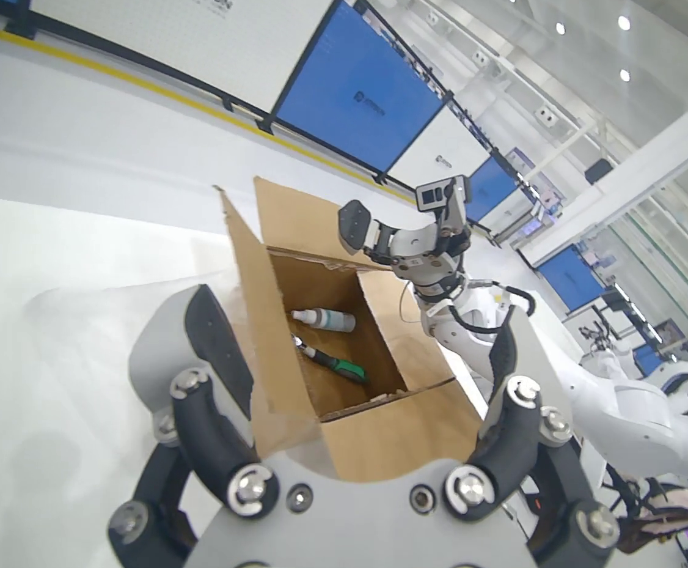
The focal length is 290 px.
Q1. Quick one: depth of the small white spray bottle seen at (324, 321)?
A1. Estimated at 56.4 centimeters.

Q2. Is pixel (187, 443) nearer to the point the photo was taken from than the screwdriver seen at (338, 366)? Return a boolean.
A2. True

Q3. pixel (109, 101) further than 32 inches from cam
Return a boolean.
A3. True

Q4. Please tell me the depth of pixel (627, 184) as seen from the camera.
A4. I'd say 452.5 centimeters.

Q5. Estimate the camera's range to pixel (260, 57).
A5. About 208.8 centimeters.

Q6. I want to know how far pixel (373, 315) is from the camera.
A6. 49.1 centimeters from the camera.

